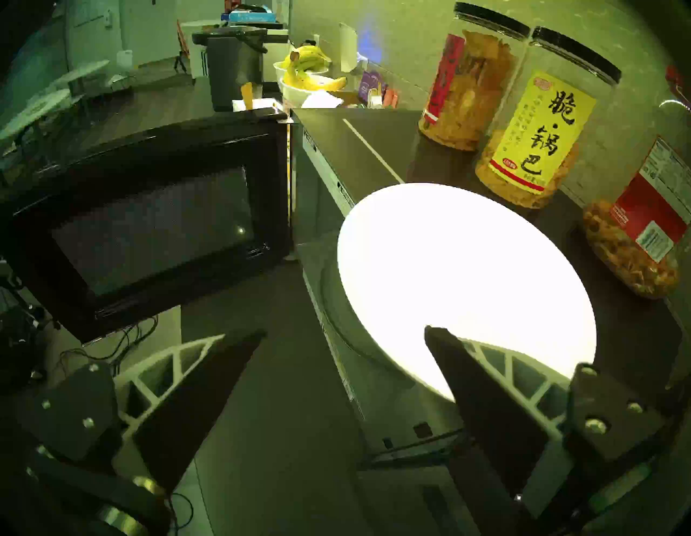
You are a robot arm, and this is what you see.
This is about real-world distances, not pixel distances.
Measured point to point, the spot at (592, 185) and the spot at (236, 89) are 124.4 cm apart.
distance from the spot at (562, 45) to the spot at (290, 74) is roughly 88.2 cm
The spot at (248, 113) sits 33.4 cm from the camera.
